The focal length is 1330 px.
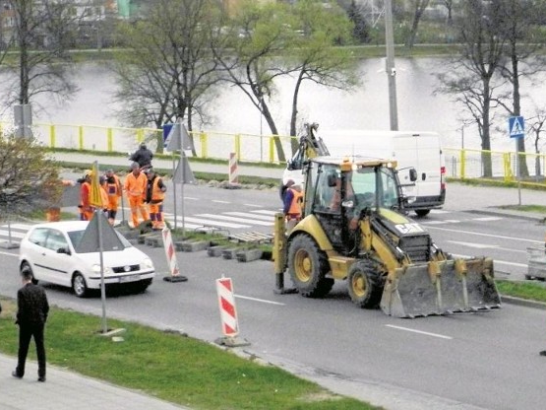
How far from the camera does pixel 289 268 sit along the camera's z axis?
23.3 m

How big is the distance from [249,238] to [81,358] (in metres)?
11.0

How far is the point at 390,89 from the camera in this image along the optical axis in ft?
125

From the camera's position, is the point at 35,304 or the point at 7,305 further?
the point at 7,305

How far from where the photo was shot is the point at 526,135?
60331 millimetres

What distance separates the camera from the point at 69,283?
2427 centimetres

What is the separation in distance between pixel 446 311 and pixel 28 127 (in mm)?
14094

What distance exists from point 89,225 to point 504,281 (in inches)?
311

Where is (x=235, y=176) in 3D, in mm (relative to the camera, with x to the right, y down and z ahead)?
(-1191, -893, 42251)

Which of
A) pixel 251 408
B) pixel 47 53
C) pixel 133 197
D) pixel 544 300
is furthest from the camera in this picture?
pixel 47 53

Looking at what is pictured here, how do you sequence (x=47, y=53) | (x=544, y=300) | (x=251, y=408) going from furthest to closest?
(x=47, y=53)
(x=544, y=300)
(x=251, y=408)

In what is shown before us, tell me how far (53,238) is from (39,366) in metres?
8.84

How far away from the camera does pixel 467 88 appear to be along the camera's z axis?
5468 cm

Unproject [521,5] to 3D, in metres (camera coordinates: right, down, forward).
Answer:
(10.71, -8.57, 57.05)

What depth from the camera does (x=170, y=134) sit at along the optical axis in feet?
94.9

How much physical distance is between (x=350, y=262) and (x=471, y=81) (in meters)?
36.0

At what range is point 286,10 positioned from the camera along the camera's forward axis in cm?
6606

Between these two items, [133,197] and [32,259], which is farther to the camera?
[133,197]

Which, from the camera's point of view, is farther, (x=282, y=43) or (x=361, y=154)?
(x=282, y=43)

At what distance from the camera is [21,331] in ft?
53.8

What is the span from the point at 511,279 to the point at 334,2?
51.8 metres

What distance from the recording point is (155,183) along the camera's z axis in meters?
30.8

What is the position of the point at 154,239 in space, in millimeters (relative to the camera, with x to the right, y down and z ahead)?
(-2635, 758, 29612)
